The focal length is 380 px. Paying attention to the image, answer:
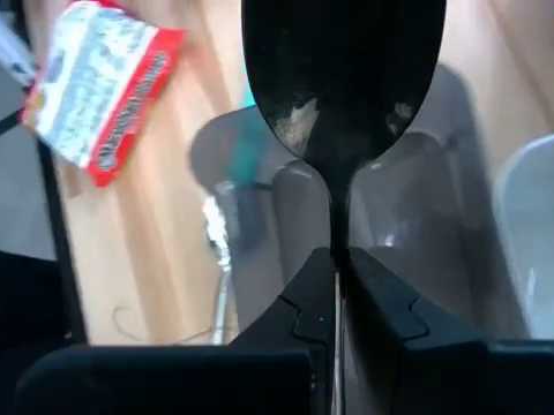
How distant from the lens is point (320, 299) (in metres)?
0.07

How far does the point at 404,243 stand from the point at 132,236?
0.22 metres

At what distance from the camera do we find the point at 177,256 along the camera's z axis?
0.30 m

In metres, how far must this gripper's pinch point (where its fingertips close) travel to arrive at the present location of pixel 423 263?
0.14

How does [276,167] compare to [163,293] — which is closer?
[276,167]

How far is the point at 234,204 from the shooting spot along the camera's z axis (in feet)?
0.86

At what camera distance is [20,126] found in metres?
1.75

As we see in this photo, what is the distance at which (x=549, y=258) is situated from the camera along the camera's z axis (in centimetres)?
19.3

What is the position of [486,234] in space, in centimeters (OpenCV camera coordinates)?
(12.2, 1.6, 20.9)

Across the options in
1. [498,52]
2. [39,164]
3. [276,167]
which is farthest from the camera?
[39,164]

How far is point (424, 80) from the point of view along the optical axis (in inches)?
3.60

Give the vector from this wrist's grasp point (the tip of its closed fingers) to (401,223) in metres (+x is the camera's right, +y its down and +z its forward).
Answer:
(0.058, -0.008, 0.122)

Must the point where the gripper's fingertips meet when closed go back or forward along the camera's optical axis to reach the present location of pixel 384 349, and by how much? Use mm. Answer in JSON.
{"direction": "back", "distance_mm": 42}

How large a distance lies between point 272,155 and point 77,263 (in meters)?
0.20

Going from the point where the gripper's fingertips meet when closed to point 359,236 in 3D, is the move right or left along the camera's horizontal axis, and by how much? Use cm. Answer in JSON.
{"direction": "right", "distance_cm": 3.4}

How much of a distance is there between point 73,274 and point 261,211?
0.19m

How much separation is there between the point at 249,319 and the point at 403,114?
0.686ft

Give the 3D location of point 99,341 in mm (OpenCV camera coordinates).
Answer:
(-146, 112, 326)

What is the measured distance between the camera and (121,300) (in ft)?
1.05

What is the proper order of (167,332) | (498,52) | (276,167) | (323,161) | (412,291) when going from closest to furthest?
(412,291) < (323,161) < (498,52) < (276,167) < (167,332)

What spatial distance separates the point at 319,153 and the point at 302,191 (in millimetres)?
160

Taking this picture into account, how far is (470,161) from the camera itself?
0.707 feet

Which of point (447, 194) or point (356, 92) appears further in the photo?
point (447, 194)

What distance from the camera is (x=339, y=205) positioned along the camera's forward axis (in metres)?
0.10

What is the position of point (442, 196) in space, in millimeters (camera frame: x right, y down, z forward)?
(101, -7, 221)

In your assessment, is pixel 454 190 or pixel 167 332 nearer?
pixel 454 190
